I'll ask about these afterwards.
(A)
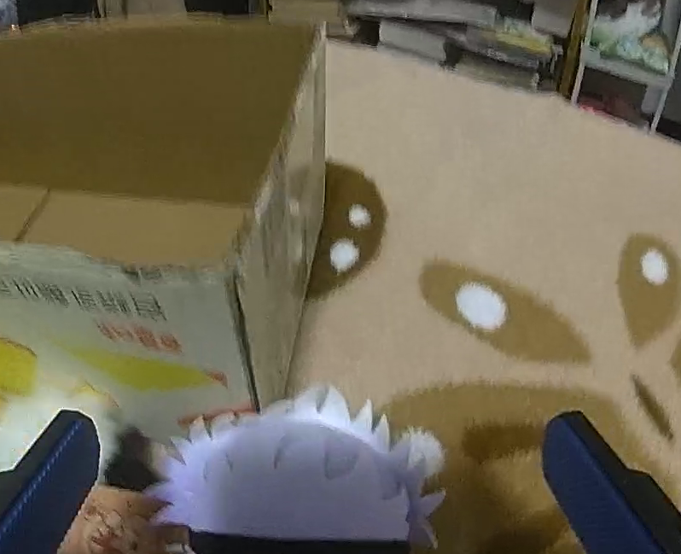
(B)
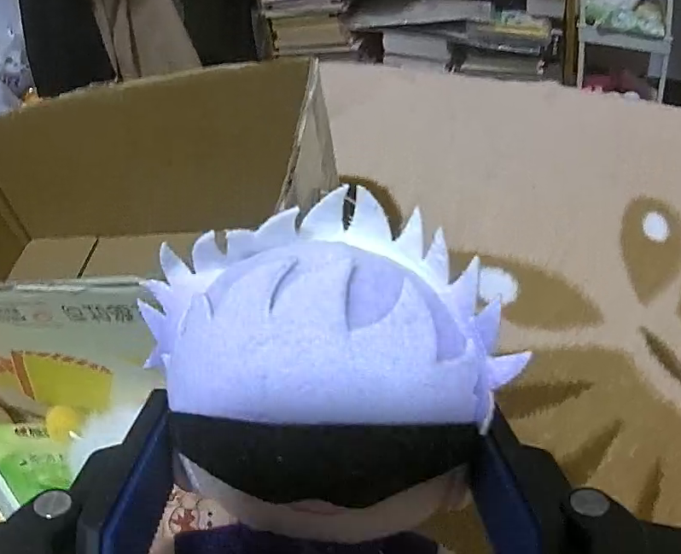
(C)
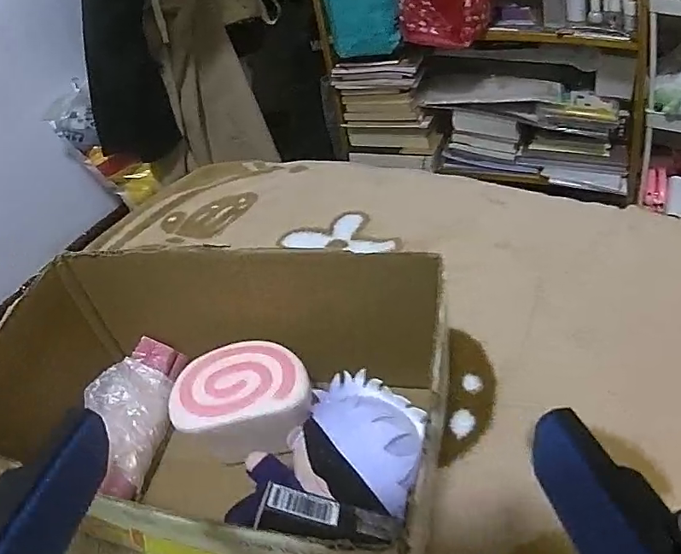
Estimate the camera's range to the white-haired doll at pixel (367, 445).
23.9 centimetres
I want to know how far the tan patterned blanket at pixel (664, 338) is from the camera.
32.0 centimetres
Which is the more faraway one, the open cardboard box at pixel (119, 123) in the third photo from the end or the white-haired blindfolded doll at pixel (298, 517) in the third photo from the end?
the open cardboard box
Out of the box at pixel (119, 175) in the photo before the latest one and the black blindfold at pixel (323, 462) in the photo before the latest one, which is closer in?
the black blindfold
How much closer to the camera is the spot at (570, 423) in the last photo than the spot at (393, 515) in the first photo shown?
4.5 centimetres
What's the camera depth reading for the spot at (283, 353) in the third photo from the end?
19.0 centimetres
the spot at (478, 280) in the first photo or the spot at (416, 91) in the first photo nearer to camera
the spot at (478, 280) in the first photo
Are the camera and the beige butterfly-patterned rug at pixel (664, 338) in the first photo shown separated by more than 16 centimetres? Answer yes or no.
yes
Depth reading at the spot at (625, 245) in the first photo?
28.5 centimetres
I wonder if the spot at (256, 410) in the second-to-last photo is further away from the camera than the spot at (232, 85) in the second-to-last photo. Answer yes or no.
no
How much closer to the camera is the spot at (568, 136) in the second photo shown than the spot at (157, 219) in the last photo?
22.2 centimetres
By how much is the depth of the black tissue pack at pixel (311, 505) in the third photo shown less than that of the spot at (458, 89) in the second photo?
23.5 centimetres
